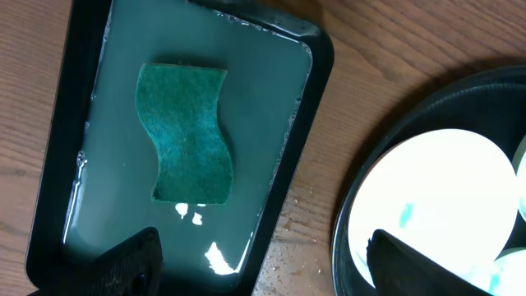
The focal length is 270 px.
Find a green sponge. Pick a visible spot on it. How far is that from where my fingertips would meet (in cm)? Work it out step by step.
Where the fingertips would meet: at (262, 242), depth ≈ 9.5 cm
Green sponge: at (177, 89), depth ≈ 20.8 cm
Ahead = object depth - fingertip depth = 20.8 - 9.5 = 11.3 cm
Right of the fingertips ≈ -6.7 cm
Down from the fingertips ≈ -8.0 cm
Straight-line distance = √(ahead² + right² + down²) = √(11.3² + (-6.7)² + (-8.0)²) = 15.4 cm
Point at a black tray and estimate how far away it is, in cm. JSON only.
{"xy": [479, 106], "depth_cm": 26.6}
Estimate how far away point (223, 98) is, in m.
0.24
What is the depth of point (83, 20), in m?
0.19
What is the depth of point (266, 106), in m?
0.24
